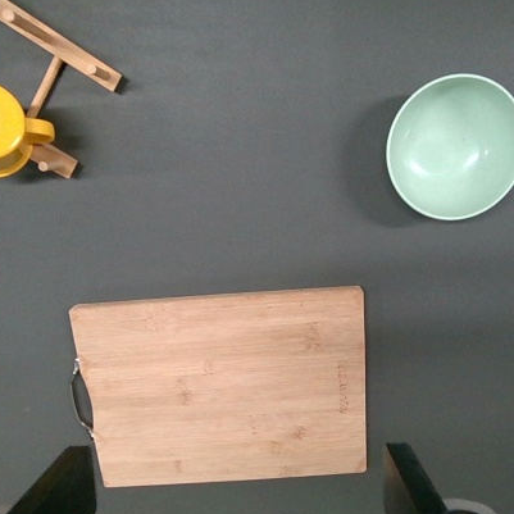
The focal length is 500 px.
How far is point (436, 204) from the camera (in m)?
0.510
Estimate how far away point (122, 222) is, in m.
0.541
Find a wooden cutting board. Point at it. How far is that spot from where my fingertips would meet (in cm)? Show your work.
Where the fingertips would meet: pixel (240, 476), depth ≈ 16.4 cm
Wooden cutting board: pixel (226, 386), depth ≈ 58.1 cm
Forward = object depth − fingertip depth = 58.1 − 16.4 = 41.7 cm
Right of the fingertips ≈ -4.3 cm
Down from the fingertips ≈ 5.2 cm
Distance = √(forward² + right² + down²) = √(41.7² + (-4.3)² + 5.2²) = 42.2 cm
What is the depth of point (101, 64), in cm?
47.7
